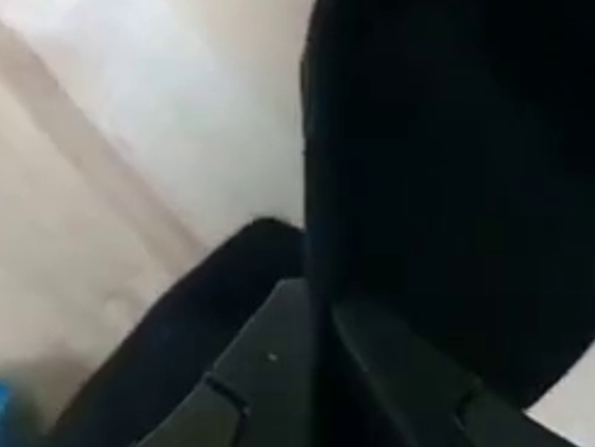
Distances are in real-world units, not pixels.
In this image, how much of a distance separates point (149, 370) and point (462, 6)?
0.115 metres

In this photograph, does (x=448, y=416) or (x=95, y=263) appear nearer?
(x=448, y=416)

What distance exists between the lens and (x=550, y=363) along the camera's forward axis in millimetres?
190

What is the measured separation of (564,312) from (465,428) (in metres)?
0.133

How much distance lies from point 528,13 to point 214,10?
0.076 metres

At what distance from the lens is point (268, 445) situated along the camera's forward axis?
0.210 feet

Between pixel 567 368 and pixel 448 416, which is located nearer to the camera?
pixel 448 416

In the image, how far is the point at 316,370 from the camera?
0.268 feet

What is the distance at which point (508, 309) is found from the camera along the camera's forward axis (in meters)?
0.189

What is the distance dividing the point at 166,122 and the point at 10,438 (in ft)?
0.271

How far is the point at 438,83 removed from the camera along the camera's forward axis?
0.191 metres

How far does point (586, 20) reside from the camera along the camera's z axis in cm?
18.9

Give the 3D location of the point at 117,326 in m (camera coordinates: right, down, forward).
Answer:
(-0.044, 0.025, 0.190)

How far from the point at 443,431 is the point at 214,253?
5.03 inches

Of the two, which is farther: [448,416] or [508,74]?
[508,74]

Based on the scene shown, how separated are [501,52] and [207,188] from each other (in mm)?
79

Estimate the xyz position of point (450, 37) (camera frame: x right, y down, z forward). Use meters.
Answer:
(0.037, -0.045, 0.192)

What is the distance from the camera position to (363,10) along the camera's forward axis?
0.627 ft

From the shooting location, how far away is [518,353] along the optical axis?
18.9cm

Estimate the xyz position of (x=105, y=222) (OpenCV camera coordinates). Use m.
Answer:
(-0.047, 0.000, 0.190)

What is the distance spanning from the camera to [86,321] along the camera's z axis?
189 millimetres
